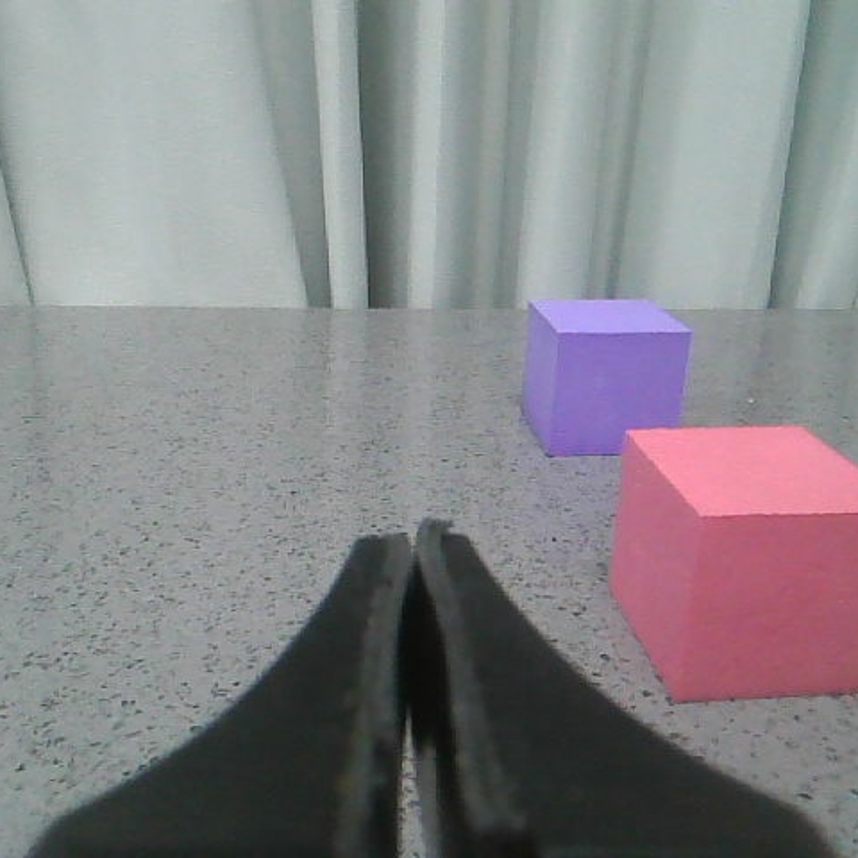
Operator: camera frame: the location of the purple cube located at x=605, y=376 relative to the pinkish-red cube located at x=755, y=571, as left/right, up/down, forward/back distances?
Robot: left by 5mm, up by 54mm, forward by 158mm
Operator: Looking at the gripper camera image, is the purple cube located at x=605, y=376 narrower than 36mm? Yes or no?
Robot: no
